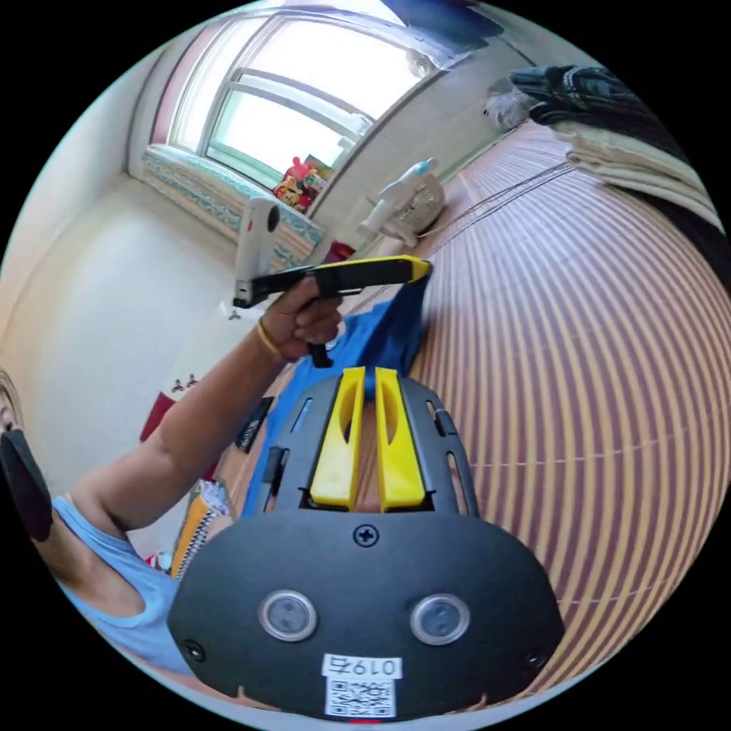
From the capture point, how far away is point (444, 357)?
0.32m

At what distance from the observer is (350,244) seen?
7.780ft

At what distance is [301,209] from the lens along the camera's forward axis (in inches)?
83.36

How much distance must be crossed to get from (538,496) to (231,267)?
341.8 centimetres

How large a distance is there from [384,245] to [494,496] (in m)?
1.55

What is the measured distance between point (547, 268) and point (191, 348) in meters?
2.75

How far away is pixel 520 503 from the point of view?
0.453 feet

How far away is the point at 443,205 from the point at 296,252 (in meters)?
2.20

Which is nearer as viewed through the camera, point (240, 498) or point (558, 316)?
point (558, 316)

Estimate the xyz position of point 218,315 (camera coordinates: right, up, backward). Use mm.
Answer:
(-1801, 663, -2148)

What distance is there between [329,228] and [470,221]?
2339 mm

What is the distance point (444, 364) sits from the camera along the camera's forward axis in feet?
1.04

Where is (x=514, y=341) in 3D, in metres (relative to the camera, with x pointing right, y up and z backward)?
(0.181, 0.037, -0.230)

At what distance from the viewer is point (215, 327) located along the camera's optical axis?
6.856 feet

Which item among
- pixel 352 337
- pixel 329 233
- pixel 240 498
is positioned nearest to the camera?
pixel 352 337

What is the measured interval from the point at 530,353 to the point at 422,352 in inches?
7.64

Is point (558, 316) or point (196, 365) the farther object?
point (196, 365)

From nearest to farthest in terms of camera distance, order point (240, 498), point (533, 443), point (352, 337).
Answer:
1. point (533, 443)
2. point (352, 337)
3. point (240, 498)

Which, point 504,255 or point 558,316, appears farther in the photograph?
point 504,255

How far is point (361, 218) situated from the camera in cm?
204.0

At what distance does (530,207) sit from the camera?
0.30 meters

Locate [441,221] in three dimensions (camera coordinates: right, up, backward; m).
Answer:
(0.293, 0.603, -0.716)

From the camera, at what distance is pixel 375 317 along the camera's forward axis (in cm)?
59.9
